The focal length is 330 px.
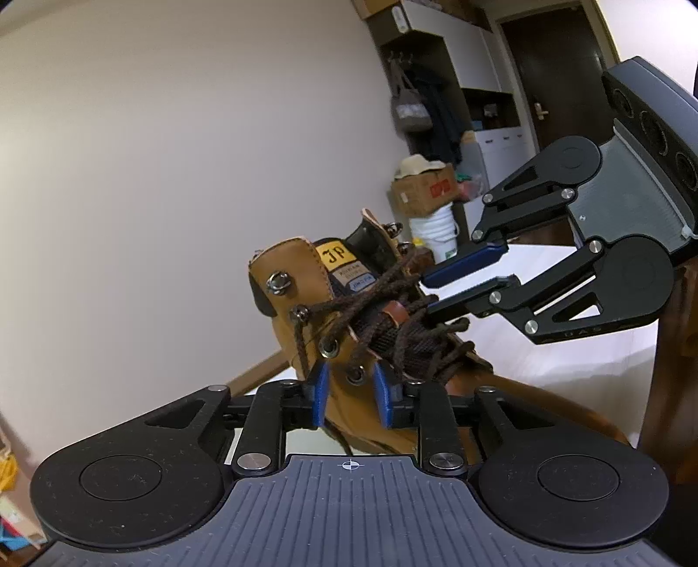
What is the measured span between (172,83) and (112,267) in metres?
1.047

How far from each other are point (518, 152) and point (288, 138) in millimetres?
2728

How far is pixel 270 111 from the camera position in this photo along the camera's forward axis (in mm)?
1732

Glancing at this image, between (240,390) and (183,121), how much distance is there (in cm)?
152.3

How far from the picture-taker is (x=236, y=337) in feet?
5.664

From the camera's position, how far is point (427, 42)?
229.9 centimetres

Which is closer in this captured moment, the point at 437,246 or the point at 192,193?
the point at 192,193

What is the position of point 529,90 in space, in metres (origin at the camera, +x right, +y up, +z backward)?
(2.332, 2.600, -3.168)

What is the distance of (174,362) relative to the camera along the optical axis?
1500 mm

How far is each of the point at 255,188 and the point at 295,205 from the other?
0.929 feet

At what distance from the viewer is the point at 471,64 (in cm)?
251.4

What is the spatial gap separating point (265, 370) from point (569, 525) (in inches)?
73.78

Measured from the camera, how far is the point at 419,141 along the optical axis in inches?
101.91

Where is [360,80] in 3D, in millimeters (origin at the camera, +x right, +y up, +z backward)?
(74, 1616, -2148)

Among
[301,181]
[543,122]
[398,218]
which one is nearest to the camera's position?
[301,181]

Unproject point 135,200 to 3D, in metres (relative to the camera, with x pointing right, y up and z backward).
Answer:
(-1.068, 0.437, -1.301)

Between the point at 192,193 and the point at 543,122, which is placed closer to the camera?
the point at 192,193

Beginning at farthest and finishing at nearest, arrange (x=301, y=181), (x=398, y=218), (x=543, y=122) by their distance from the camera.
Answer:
(x=543, y=122)
(x=398, y=218)
(x=301, y=181)

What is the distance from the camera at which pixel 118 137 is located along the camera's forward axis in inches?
46.55

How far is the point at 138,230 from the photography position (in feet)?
4.359

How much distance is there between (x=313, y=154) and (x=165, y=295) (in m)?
1.245

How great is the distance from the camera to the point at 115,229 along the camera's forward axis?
124.8cm

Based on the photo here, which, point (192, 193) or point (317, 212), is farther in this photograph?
point (317, 212)
